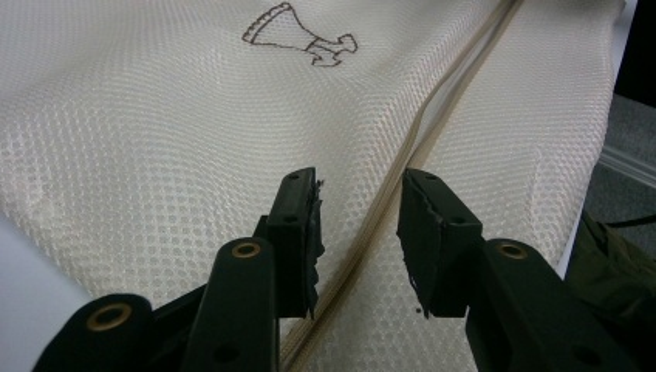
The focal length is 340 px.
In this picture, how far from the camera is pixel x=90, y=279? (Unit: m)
Estimated at 0.13m.
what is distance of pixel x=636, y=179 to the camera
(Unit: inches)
It's 39in away.
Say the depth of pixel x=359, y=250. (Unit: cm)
Close to 14cm.
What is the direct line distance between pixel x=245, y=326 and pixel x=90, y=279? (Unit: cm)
11cm or so.
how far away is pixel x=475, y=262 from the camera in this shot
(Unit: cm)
7cm.
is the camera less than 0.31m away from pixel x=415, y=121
Yes.
